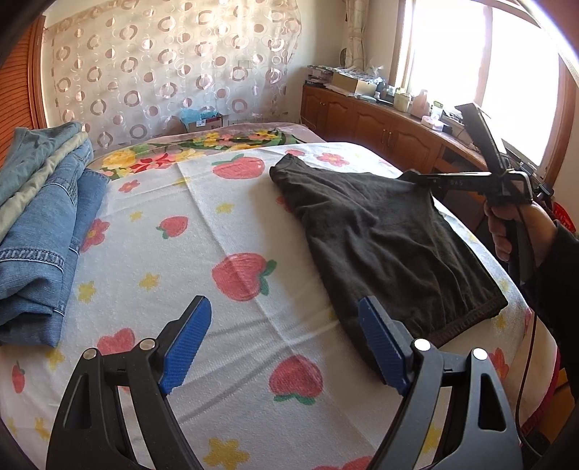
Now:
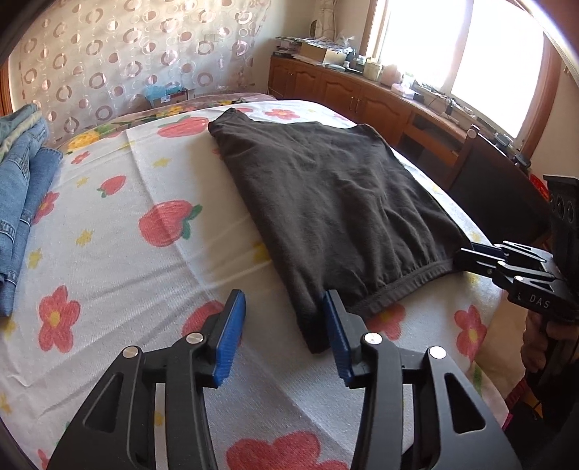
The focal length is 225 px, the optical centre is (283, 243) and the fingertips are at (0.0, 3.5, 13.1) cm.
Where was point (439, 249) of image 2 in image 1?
[475, 299]
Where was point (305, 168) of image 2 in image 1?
[367, 222]
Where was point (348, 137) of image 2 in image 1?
[400, 184]
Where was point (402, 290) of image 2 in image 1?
[446, 334]
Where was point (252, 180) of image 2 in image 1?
[321, 236]
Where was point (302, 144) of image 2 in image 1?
[362, 194]
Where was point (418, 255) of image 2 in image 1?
[459, 305]
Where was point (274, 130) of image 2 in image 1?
[334, 178]
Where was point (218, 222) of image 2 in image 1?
[295, 279]
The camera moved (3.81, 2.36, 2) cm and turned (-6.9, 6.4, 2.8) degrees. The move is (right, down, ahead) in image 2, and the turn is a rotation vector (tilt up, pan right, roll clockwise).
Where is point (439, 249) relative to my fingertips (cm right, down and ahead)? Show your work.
Match in image 1: (475, 299)
Lens distortion: too large to triangulate
Depth by eye: about 17.0 cm
Right of the camera: about 14.2 cm
Down from the camera: about 0.5 cm
From the fingertips = (right, down, depth) - fingertips = (14.2, 0.5, 17.0) - (0.0, 3.5, 13.1) = (14.2, -3.0, 3.9) cm
Between the fingers? no
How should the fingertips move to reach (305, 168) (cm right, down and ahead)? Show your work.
Match in image 1: (367, 222)
Lens distortion: too large to triangulate
Depth by eye: about 20.0 cm
Right of the camera: about 2.0 cm
Down from the camera: about -7.0 cm
From the fingertips = (right, down, depth) - fingertips = (2.0, -7.0, 20.0) - (0.0, 3.5, 13.1) = (2.0, -10.5, 6.9) cm
Between the fingers? no
